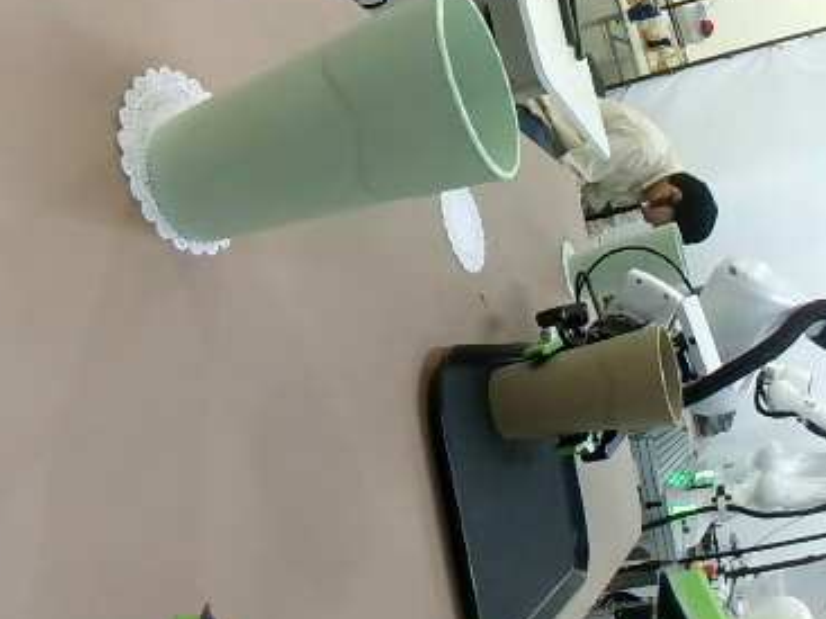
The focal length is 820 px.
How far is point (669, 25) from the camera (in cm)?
450.3
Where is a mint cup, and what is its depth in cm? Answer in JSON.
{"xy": [338, 129], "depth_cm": 31.8}
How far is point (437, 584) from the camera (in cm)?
55.1
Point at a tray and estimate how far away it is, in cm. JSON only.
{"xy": [503, 527], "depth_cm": 67.2}
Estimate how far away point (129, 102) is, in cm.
35.7
